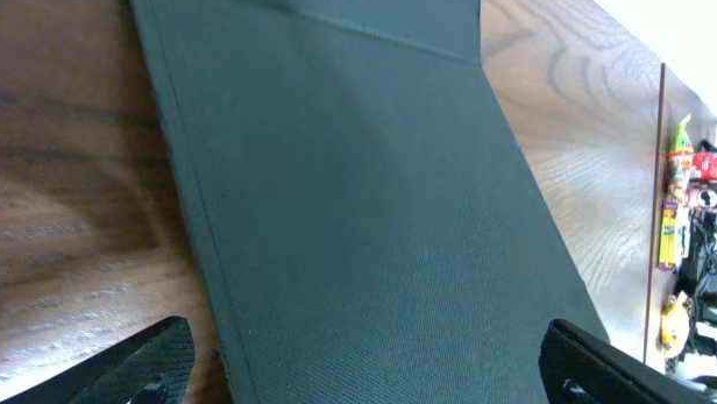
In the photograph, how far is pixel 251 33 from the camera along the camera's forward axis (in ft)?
0.427

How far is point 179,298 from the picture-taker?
125 mm

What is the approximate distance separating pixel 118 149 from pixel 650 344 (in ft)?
3.498

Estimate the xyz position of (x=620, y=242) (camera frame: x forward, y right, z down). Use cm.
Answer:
(56.4, 39.9, 6.2)

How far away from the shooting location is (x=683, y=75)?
0.850 m

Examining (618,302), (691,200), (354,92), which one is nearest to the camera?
(354,92)

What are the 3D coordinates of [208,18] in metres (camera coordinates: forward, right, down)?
(0.121, -0.048, -0.059)

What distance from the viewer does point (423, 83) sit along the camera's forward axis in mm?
191

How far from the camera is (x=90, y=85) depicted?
0.105 meters

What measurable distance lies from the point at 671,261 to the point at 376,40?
939 mm

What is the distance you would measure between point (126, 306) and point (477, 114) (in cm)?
19.2

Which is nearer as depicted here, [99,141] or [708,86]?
[99,141]

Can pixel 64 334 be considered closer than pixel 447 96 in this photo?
Yes

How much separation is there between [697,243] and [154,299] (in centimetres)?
140.0

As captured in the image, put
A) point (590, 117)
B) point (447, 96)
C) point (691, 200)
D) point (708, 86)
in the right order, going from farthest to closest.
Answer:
point (708, 86) → point (691, 200) → point (590, 117) → point (447, 96)

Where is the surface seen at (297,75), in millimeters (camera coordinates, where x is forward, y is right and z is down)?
(138, -22, -46)

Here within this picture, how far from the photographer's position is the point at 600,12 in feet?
1.366

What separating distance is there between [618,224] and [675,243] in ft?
1.315

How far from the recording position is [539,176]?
327 millimetres

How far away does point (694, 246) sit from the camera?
1041mm

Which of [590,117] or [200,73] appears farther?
[590,117]

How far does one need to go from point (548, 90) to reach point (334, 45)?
249 millimetres

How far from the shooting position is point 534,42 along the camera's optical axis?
0.303 metres
